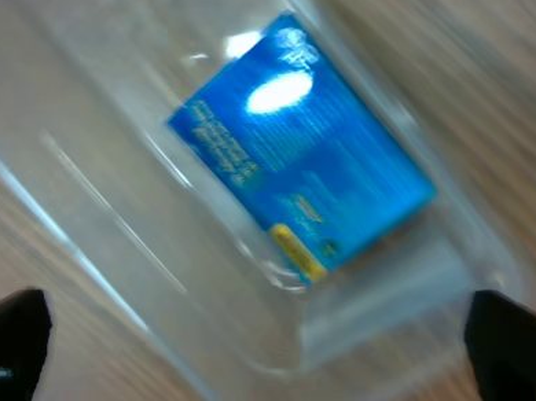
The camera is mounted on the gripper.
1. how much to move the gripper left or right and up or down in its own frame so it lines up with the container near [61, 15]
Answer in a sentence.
In the gripper's frame, pointing the fingers straight at the container near [61, 15] calls for a shift of 11.4 cm left and 3.6 cm up.
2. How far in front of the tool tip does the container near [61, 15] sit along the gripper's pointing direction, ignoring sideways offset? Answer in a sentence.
Along the gripper's pointing direction, the container near [61, 15] lies ahead of the fingertips by 19.9 cm.
